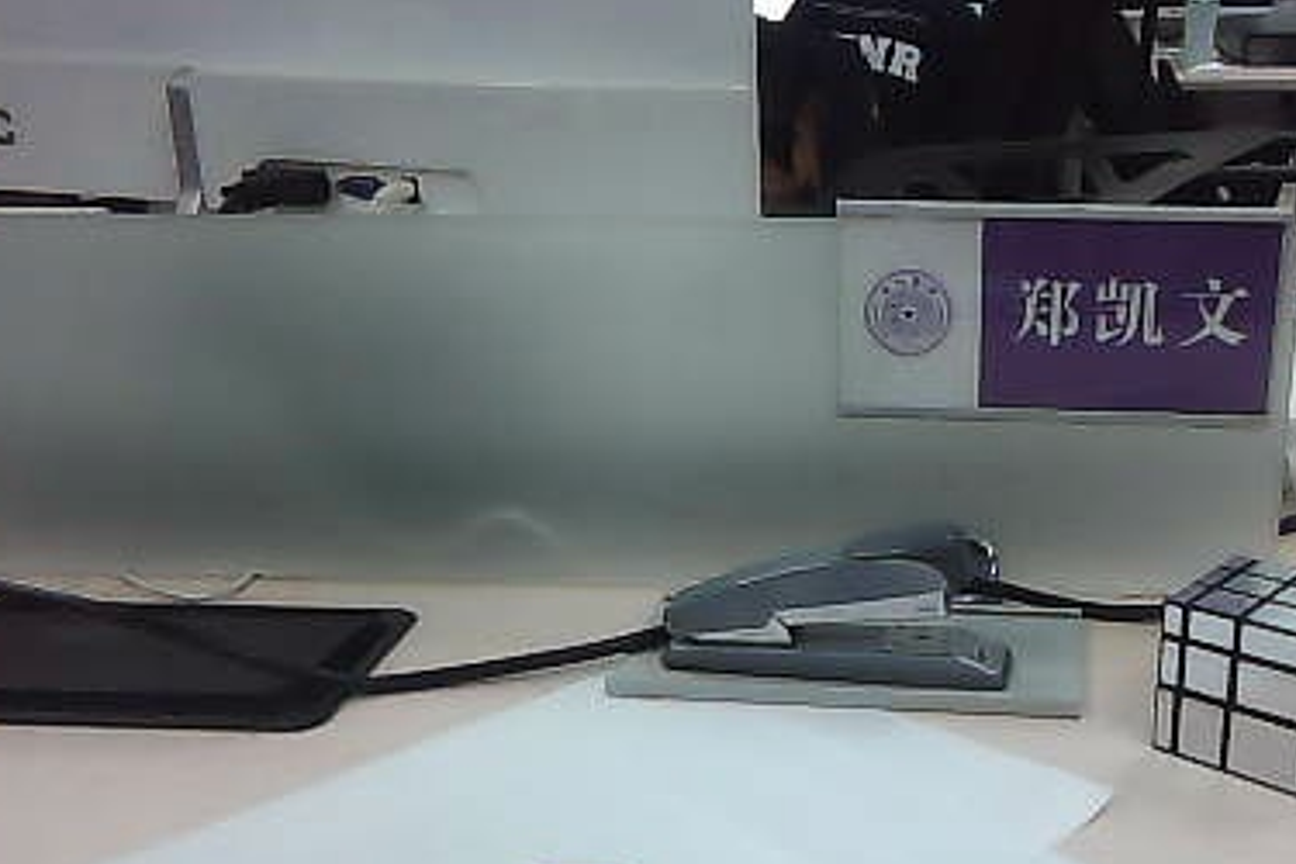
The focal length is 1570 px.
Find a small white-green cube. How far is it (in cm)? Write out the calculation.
Location: (1270, 675)
Opposite edges: (1243, 775), (1295, 568)
Size in pixels = sqrt((1295 - 1243)^2 + (775 - 568)^2) = 213 px
Physical size ≈ 7.5 cm
Depth = focal length * physical size / size in pixels = 1570 * 7.5 / 213 = 55.3 cm
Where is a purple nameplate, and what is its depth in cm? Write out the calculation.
Location: (1076, 316)
Opposite edges: (1064, 411), (1066, 204)
Size in pixels = sqrt((1066 - 1064)^2 + (411 - 204)^2) = 207 px
Physical size ≈ 8.5 cm
Depth = focal length * physical size / size in pixels = 1570 * 8.5 / 207 = 64.5 cm
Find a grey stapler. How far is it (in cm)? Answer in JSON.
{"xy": [838, 623], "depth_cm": 60.5}
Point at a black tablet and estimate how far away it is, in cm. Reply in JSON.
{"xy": [60, 661], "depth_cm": 62.1}
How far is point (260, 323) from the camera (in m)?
0.689
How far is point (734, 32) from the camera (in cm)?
75.0
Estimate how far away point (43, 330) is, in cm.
69.6
